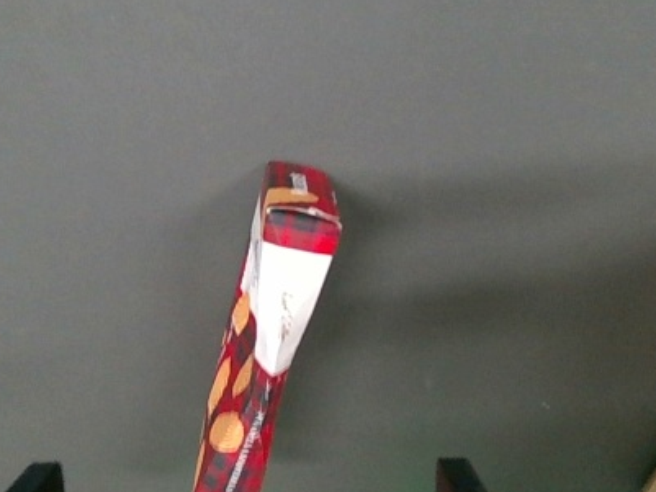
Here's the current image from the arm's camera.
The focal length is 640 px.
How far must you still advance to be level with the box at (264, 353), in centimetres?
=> It's 17.6 cm.
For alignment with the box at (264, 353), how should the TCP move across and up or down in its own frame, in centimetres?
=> It's 0.2 cm left and 2.6 cm down in the gripper's frame.
